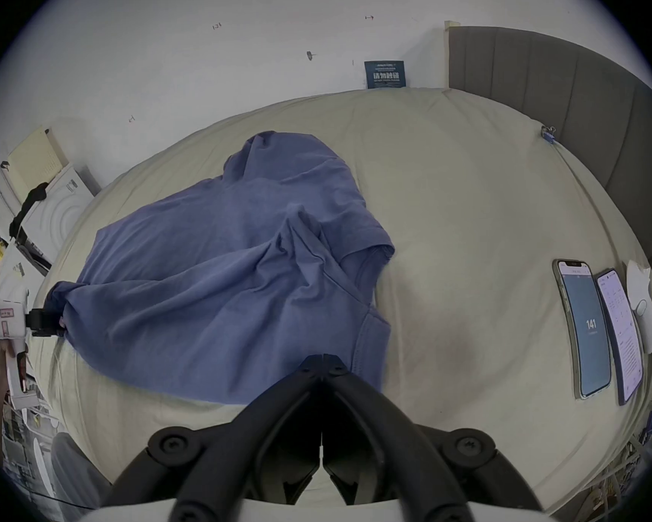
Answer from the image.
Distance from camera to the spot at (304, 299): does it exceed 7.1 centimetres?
Yes.

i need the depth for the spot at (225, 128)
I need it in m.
0.640

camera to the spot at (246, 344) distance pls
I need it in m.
0.165

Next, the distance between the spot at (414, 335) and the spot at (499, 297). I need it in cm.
9.4

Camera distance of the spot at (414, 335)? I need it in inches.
6.1

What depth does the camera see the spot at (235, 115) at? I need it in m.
0.786

